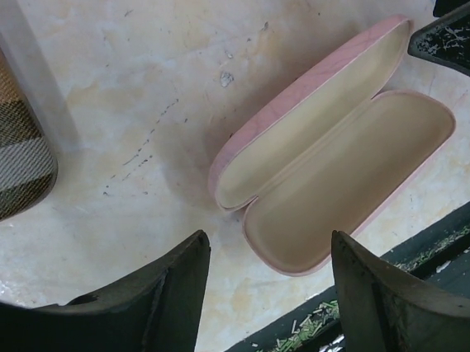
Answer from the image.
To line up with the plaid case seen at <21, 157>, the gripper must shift left.
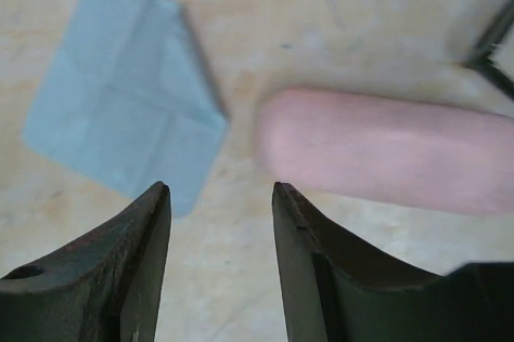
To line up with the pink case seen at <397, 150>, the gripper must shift right.
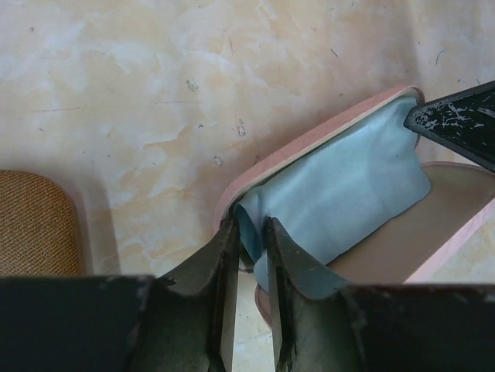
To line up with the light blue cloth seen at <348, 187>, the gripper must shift right.
